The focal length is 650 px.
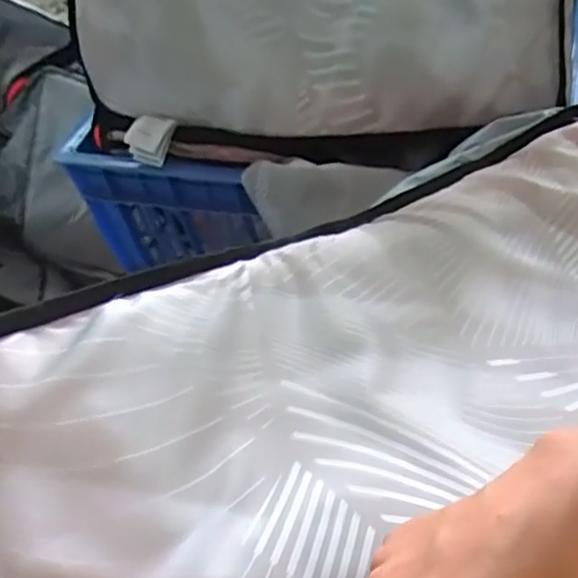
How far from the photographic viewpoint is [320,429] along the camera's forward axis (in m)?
0.368

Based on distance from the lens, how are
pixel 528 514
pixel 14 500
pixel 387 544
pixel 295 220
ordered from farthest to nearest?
1. pixel 295 220
2. pixel 14 500
3. pixel 387 544
4. pixel 528 514

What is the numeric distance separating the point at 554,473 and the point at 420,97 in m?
0.526

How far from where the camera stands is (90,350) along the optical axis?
36.7cm

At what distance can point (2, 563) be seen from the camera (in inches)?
11.96

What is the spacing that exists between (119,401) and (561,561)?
0.238m

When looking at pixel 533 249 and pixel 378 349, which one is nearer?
pixel 378 349

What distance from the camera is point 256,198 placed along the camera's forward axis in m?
0.767

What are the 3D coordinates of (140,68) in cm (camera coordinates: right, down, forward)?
(-16.2, -25.2, 85.1)

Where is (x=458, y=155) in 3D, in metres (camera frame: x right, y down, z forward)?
(0.151, -0.114, 0.564)

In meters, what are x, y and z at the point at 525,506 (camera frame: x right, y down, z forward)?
(0.088, 0.081, 0.223)

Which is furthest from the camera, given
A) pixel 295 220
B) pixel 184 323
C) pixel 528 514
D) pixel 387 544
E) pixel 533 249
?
pixel 295 220

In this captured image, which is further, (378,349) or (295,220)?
(295,220)

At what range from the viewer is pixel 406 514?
0.315 metres

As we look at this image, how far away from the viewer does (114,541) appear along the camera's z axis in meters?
0.310

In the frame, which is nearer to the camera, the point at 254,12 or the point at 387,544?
the point at 387,544

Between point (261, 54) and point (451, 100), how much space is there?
22.9 centimetres

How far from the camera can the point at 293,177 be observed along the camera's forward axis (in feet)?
2.378

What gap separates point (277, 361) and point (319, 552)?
132mm

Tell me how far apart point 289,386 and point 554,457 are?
181 mm

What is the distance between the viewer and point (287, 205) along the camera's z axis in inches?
28.61

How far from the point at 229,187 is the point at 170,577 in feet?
1.920

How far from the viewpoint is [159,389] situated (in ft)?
1.213
